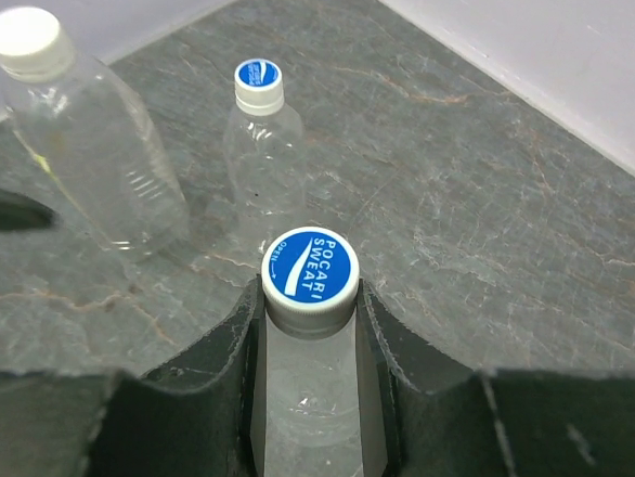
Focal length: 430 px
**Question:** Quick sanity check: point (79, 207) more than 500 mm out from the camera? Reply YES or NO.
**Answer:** NO.

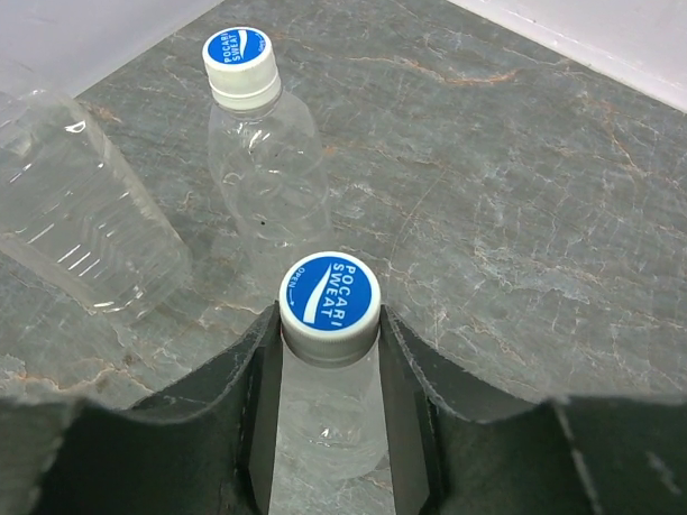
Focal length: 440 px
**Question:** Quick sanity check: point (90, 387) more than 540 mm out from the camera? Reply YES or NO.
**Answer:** NO.

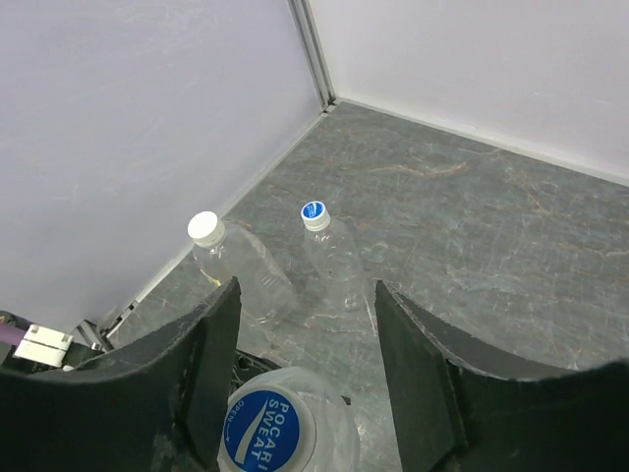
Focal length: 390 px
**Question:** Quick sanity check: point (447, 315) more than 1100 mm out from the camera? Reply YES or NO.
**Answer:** NO.

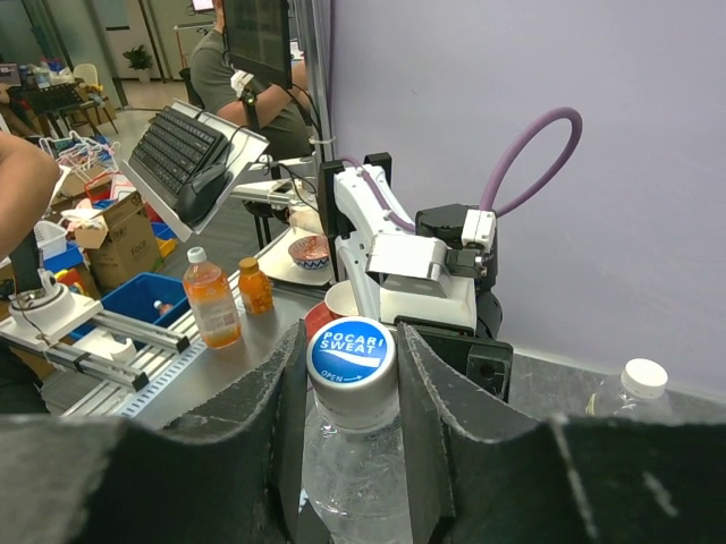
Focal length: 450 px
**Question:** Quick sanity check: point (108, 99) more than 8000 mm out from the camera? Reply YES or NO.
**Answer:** NO.

